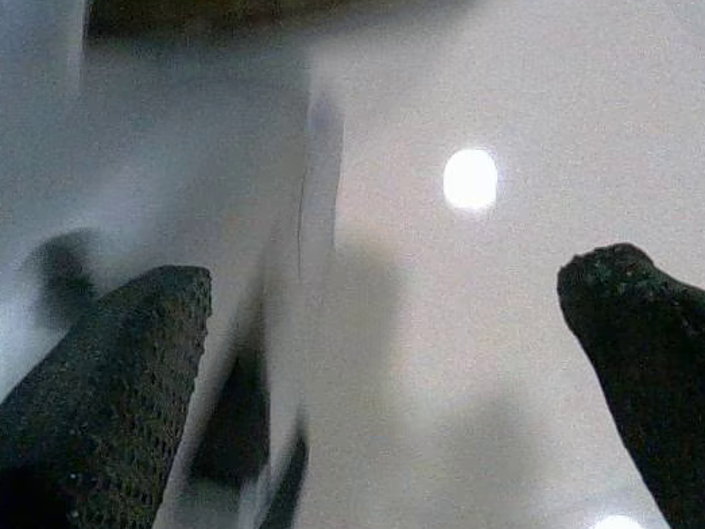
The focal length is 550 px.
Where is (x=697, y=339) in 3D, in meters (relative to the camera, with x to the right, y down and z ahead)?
(0.043, 0.009, 0.069)

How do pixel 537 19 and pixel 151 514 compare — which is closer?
pixel 151 514

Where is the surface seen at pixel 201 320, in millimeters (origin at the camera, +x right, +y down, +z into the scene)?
(-27, 10, 97)

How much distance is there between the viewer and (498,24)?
0.524 meters

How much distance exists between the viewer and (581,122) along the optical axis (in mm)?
494

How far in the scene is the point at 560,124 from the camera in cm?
49.4

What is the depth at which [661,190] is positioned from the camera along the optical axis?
47.7 cm

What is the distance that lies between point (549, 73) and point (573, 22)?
0.069m

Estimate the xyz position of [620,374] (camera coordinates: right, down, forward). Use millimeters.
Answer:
(42, 17, 87)

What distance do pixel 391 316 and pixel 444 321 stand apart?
42 millimetres

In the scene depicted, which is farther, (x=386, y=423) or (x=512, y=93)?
(x=512, y=93)

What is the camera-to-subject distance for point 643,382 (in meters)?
0.081

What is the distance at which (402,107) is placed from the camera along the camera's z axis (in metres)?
0.491

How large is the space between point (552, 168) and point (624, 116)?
9.0cm

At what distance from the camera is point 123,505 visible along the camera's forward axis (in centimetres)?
6.8

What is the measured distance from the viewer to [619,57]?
515 millimetres

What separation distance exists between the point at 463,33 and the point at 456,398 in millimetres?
342

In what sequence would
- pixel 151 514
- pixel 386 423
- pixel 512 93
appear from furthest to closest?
pixel 512 93 → pixel 386 423 → pixel 151 514

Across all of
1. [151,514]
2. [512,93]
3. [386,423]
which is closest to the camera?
[151,514]

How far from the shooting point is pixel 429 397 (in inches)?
16.80

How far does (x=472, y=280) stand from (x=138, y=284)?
0.388 m

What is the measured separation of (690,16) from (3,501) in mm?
659
